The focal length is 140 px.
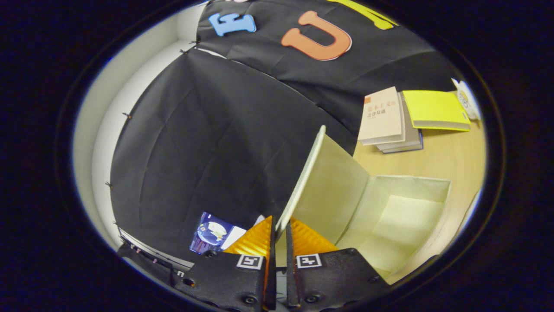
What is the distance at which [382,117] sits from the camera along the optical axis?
0.373 m

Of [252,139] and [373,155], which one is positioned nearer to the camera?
[373,155]

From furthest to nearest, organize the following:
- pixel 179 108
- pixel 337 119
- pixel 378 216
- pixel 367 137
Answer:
pixel 337 119 → pixel 179 108 → pixel 367 137 → pixel 378 216

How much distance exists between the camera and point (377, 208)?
27.3 cm

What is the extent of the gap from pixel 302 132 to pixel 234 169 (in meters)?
0.490

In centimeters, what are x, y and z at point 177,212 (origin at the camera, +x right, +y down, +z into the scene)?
(-73.1, 43.3, 70.0)

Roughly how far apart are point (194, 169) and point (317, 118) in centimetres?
85.2

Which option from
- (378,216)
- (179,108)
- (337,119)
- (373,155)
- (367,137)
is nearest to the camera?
(378,216)

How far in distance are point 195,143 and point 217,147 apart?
143 mm

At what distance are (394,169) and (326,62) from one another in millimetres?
634

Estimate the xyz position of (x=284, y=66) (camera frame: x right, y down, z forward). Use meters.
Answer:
(0.021, -0.634, 0.652)

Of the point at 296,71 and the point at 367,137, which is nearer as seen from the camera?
the point at 367,137

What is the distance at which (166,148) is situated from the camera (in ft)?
2.152

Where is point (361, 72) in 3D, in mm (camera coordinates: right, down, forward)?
(383, -475, 444)

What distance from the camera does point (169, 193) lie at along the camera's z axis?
0.678m

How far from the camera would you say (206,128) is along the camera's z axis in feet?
2.361

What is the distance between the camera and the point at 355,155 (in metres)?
0.586

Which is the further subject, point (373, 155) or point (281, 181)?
point (281, 181)

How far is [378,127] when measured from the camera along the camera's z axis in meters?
0.376

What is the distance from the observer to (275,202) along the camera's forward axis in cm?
89.5

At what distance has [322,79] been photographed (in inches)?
24.81

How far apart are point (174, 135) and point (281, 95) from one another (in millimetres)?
734

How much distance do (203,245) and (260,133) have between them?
868 millimetres
